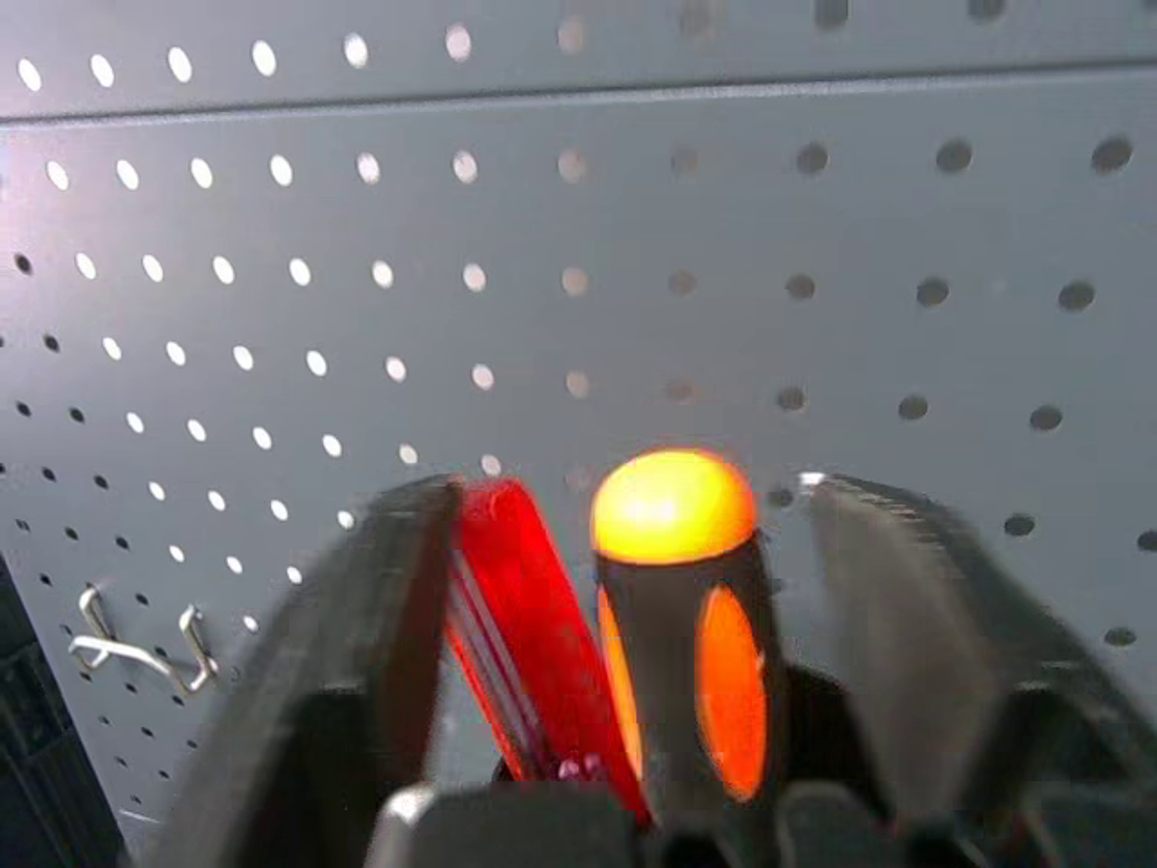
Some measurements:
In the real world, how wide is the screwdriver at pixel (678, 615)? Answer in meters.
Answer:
Around 0.026 meters
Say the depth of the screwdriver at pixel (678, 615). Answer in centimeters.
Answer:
Around 9.9 centimeters
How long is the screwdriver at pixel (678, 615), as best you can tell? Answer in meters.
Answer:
Around 0.052 meters
